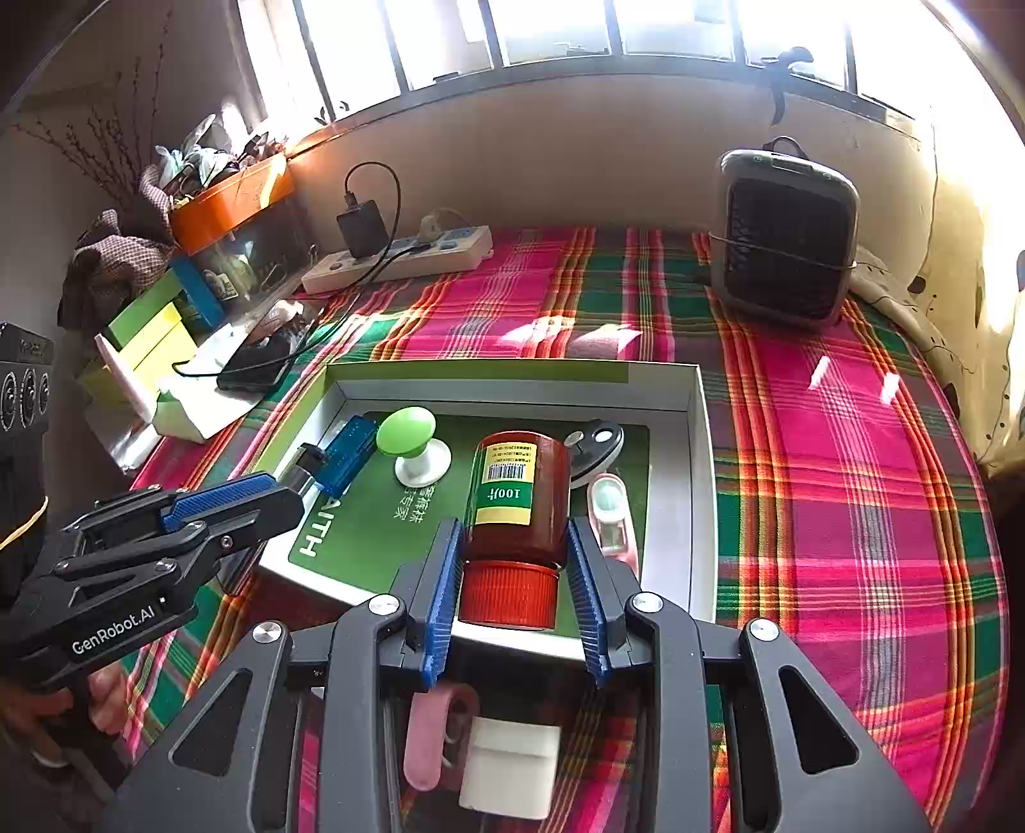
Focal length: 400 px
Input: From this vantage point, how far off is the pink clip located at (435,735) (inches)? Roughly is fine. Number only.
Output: 4
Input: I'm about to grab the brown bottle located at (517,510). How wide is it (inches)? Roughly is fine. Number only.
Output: 1
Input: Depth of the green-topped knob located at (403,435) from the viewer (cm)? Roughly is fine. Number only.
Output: 20
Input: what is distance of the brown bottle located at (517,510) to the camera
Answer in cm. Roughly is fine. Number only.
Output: 11
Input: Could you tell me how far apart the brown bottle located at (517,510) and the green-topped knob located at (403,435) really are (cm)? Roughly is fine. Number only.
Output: 11
